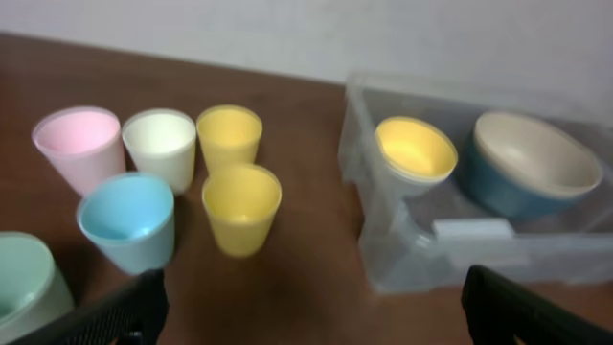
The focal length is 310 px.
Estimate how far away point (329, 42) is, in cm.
58.7
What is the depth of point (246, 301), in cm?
31.9
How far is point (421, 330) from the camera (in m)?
0.330
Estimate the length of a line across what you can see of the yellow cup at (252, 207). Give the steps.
Physical span ≈ 7.1 cm
Endpoints: (209, 218), (279, 201)
Apparent span = √((279 - 209)² + (218 - 201)²) = 72 px
